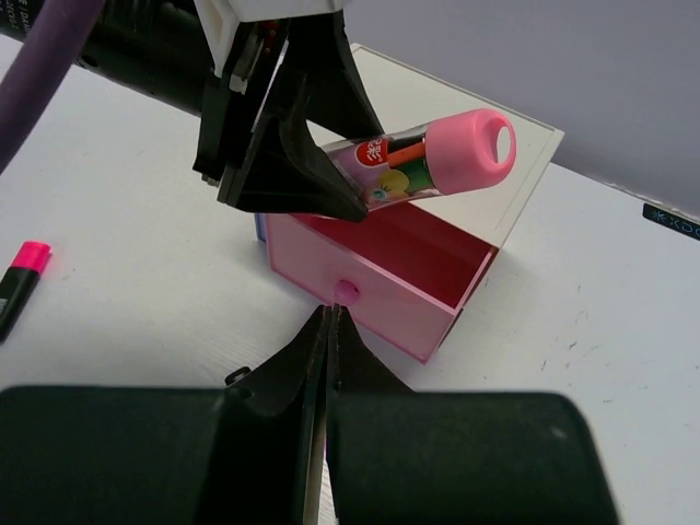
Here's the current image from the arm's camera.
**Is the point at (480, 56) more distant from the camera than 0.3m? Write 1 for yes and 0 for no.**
1

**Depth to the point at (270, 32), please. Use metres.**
roughly 0.167m

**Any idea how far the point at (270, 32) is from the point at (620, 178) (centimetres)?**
roughly 62.4cm

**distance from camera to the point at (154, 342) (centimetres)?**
roughly 39.4cm

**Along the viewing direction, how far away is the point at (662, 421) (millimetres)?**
roughly 399mm

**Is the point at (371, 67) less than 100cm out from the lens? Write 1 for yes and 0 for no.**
1

